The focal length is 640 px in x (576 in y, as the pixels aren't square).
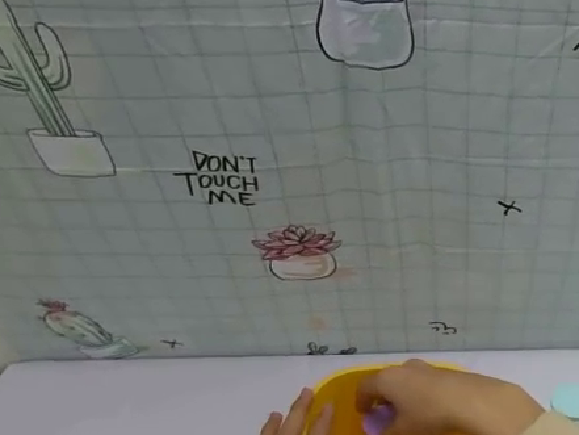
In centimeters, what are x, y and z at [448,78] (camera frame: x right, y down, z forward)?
(12.4, -12.3, 51.4)

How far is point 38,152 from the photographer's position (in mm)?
608

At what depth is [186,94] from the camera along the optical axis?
54.8cm

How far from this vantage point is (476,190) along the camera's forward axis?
1.880 ft

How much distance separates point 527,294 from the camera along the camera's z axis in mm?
658

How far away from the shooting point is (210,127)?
1.859 ft

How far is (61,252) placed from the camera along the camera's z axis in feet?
2.269

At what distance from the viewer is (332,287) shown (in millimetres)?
700

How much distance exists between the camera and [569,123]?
20.06 inches

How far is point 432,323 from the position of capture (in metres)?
0.716

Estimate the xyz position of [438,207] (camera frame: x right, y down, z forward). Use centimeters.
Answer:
(13.7, -1.3, 59.9)
